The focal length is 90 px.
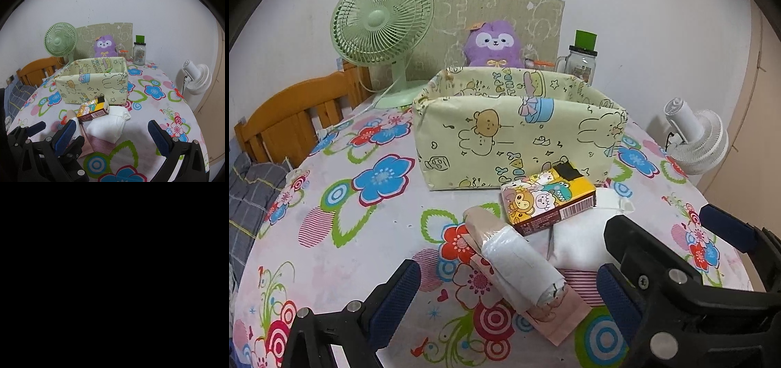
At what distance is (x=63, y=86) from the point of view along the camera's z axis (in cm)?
20.5

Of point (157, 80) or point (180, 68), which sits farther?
point (180, 68)

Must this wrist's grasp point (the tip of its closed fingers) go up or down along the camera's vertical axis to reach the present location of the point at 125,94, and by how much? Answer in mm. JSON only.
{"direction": "up", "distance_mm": 40}

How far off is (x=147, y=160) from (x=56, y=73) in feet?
2.099

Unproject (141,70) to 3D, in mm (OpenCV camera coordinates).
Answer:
(154, -139, 431)

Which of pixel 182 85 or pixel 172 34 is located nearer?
pixel 172 34

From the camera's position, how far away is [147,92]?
0.282 meters

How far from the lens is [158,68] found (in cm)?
45.8

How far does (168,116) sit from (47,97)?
444mm

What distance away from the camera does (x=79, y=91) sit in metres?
0.212

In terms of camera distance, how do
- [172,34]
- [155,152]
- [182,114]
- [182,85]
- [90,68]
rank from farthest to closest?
[182,85] → [172,34] → [90,68] → [182,114] → [155,152]

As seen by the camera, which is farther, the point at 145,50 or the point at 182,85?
the point at 182,85

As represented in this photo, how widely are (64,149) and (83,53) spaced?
0.668m

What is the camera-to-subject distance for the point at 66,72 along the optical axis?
248mm

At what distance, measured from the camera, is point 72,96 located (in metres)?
0.229

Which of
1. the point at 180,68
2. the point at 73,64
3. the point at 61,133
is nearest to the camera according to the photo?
the point at 61,133

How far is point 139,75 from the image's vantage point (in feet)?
1.245

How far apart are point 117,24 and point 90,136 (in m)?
0.639

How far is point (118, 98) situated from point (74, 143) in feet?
0.503

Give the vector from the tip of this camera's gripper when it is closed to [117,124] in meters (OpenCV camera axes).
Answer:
(0.010, 0.022, 0.041)

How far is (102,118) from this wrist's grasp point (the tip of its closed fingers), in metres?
0.060

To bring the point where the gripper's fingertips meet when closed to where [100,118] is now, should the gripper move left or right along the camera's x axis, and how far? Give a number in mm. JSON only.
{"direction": "left", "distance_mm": 26}

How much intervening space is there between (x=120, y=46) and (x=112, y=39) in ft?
0.299

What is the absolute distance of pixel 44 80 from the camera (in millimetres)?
423

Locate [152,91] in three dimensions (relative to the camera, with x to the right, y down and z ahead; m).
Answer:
(0.144, -0.018, 0.287)

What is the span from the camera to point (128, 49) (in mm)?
551

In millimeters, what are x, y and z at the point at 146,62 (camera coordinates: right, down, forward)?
(246, -239, 543)
